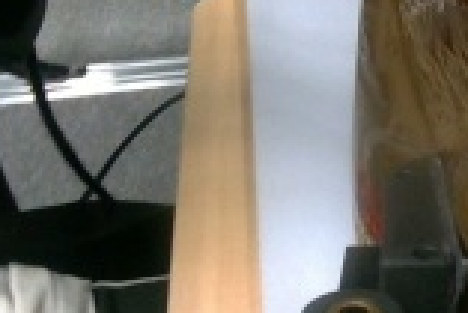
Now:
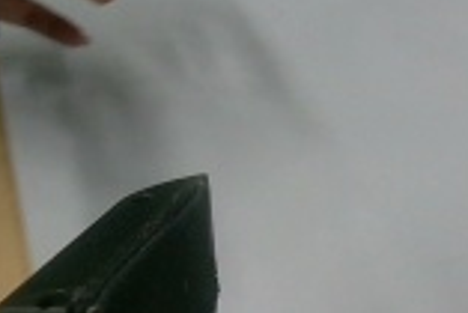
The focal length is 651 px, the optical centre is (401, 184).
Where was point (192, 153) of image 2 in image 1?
hidden
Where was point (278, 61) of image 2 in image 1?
out of view
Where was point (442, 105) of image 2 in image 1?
out of view
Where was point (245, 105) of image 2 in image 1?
out of view
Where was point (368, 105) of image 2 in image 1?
out of view
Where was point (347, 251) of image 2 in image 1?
out of view
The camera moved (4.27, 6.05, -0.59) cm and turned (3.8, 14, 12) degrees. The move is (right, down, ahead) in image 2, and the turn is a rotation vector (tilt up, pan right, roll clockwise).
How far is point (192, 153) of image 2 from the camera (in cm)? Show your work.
In image 1: hidden, so can't triangulate
Depth by eye ≈ 35.6 cm
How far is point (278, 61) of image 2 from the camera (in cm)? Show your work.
In image 1: out of view, so can't triangulate
Depth by eye ≈ 41.3 cm
